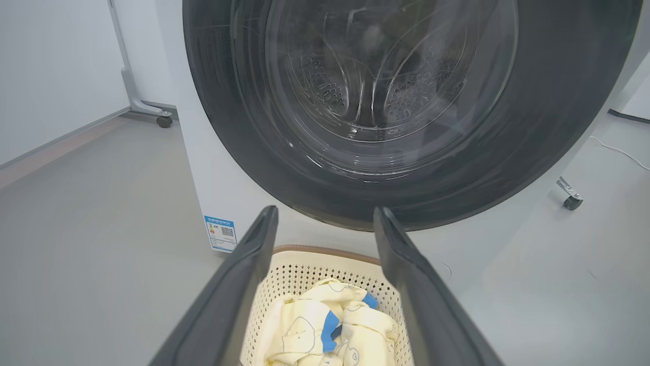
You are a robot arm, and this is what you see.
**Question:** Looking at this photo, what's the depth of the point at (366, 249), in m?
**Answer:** 0.495m

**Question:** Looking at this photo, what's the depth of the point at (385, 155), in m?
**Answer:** 0.401m

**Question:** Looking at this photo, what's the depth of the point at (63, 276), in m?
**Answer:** 0.506m

